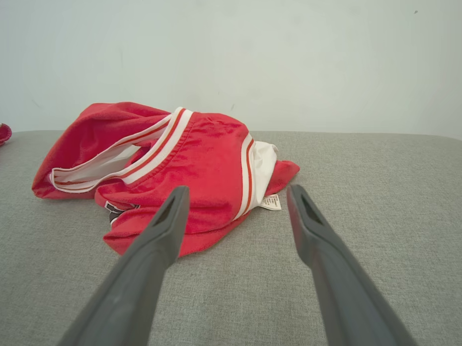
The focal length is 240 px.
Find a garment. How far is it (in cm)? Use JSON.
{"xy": [134, 150], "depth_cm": 26.5}
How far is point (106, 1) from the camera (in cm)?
51.9
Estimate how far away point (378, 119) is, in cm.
58.3
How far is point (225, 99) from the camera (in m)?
0.603
